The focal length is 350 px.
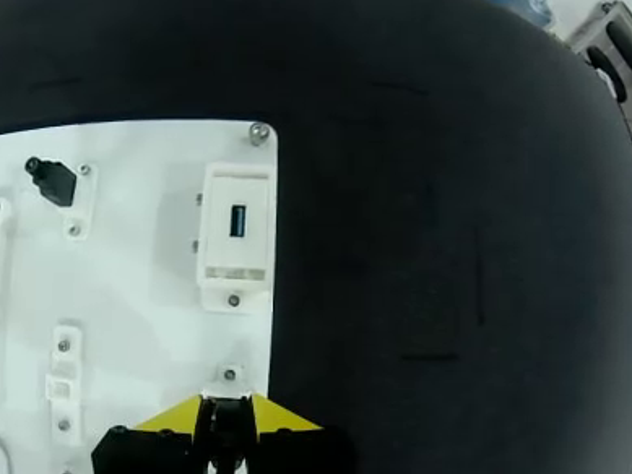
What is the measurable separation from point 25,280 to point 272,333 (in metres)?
0.123

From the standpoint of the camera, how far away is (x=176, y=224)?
14.1 centimetres

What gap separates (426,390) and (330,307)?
6.9 centimetres

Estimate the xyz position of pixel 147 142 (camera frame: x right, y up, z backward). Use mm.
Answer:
(-79, 48, -148)

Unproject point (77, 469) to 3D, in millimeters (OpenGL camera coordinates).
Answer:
(-106, -109, -103)

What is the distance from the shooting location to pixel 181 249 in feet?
0.456

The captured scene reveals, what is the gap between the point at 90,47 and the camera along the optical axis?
6.40 inches

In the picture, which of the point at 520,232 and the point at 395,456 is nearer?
the point at 395,456

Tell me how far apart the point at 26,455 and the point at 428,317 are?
8.63 inches

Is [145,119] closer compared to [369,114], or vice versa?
[145,119]

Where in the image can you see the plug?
(223, 465)

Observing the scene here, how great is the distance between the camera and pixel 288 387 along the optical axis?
0.475ft

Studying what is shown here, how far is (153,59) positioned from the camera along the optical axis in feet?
0.551

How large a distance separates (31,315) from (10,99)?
148mm

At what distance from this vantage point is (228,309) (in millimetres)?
137

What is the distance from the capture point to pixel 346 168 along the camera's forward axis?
6.94 inches

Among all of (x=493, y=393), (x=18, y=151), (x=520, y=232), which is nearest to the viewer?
(x=18, y=151)

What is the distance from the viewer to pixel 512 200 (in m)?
0.202
